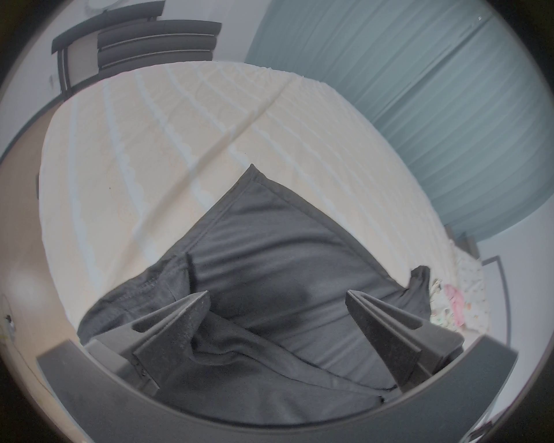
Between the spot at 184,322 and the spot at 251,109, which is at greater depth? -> The spot at 251,109.
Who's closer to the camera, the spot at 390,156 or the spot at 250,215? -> The spot at 250,215.
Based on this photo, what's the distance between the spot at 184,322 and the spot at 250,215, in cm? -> Roughly 12.3 cm.
